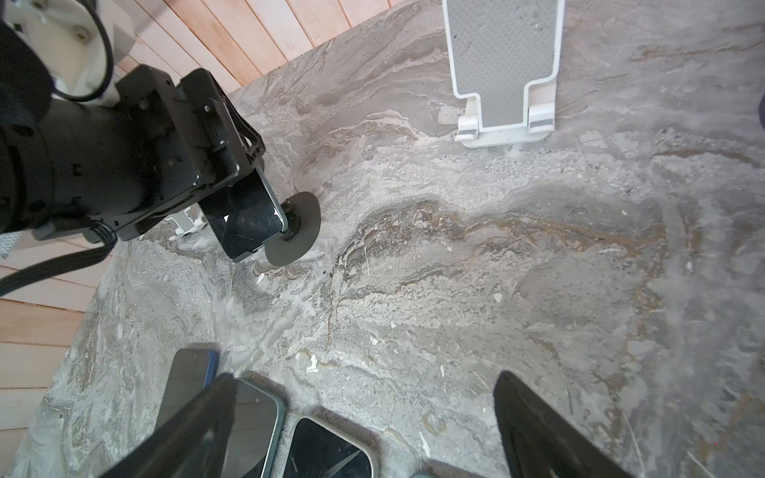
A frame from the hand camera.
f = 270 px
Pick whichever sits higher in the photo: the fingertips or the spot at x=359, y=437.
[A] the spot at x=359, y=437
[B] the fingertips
[B] the fingertips
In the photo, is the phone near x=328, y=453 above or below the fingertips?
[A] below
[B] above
[A] below
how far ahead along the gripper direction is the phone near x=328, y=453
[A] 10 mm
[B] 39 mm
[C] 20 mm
[B] 39 mm
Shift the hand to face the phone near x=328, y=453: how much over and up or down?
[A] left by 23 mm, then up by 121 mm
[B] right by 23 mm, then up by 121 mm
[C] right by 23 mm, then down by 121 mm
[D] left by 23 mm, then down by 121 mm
[D] left by 23 mm, then down by 121 mm
